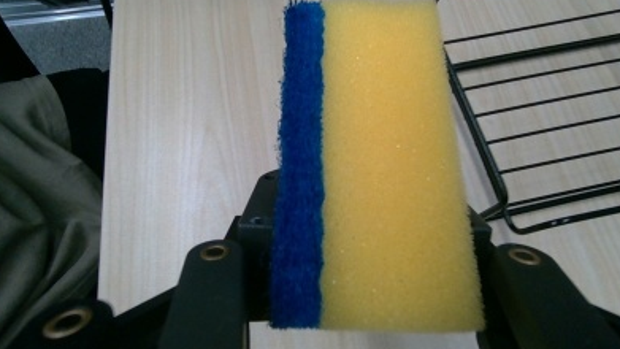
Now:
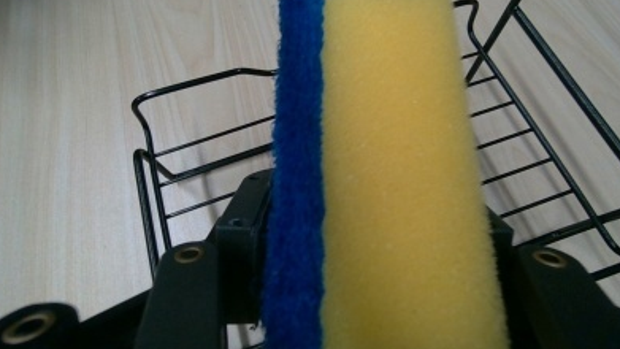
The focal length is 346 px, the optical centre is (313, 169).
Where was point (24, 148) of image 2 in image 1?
[273, 40]
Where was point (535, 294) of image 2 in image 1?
on the gripper
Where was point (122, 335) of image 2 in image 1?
on the gripper
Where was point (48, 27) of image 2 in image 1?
out of view
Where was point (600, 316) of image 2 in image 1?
on the gripper
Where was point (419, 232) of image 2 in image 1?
moved
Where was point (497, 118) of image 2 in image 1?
out of view
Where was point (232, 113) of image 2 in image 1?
[457, 32]
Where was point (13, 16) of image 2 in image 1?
out of view
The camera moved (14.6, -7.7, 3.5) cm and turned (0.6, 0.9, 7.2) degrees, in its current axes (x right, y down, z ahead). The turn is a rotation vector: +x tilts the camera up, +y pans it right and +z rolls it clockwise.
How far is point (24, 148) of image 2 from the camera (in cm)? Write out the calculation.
Match in image 1: (273, 40)
Lens distortion: small
Without the rotation = (273, 40) rotated by (-0.6, -0.9, -7.2) degrees = (252, 50)
Parallax in x = 252 − 24 = 228 px
Pixels from centre = 252 − 313 = -61 px
Depth = (focal length × move right − pixels from centre × move ahead) ÷ parallax = (346 × 14.6 − (-61) × 3.5) ÷ 228 = (5051.6 − (-213.5)) ÷ 228 = 5265.1 ÷ 228 = 23.1 cm
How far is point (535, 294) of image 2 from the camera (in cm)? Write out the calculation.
Match in image 1: it moves with the camera, so can't triangulate
Estimated depth ≈ 6.1 cm
